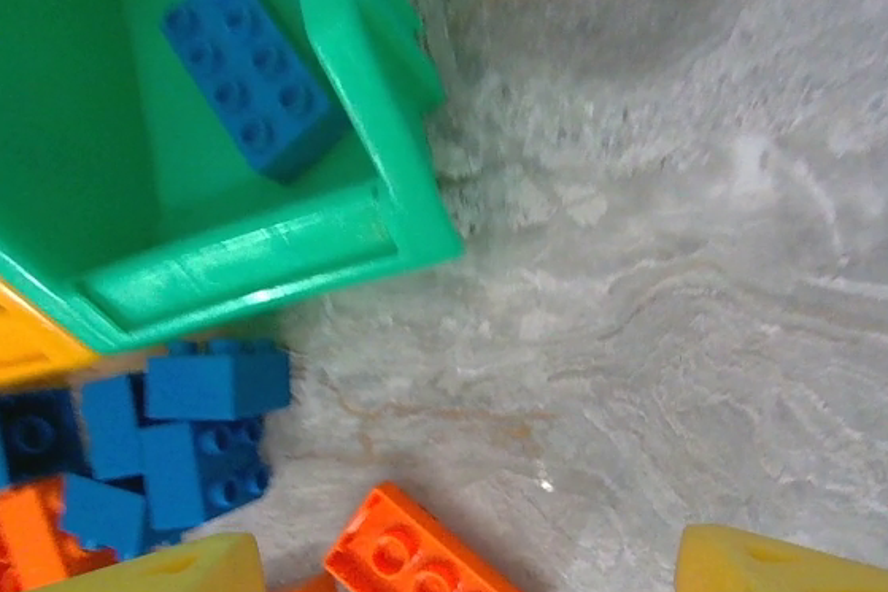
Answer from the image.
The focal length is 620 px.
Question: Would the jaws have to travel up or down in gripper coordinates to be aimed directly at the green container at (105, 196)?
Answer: up

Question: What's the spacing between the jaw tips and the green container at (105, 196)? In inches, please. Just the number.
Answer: 7

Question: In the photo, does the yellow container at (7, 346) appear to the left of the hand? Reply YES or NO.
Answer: YES

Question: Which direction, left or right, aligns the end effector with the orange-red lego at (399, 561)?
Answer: left

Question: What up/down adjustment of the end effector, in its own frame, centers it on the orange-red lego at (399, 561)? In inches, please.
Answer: down by 3

